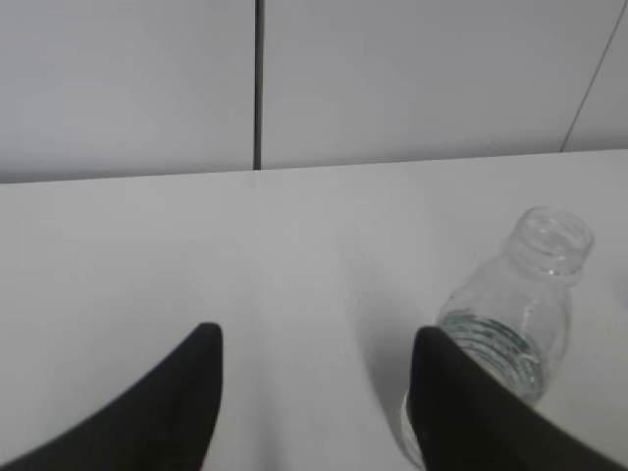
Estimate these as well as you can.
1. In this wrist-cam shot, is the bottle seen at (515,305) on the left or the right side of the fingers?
Right
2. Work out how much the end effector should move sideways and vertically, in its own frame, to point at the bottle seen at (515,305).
Right: 8.4 cm / down: 3.7 cm
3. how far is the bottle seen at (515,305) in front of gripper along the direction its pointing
8.2 cm
